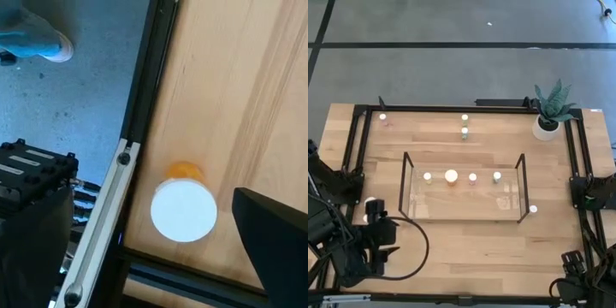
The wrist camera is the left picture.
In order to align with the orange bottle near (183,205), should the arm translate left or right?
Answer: right
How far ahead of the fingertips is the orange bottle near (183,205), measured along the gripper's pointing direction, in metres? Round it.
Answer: around 0.07 m
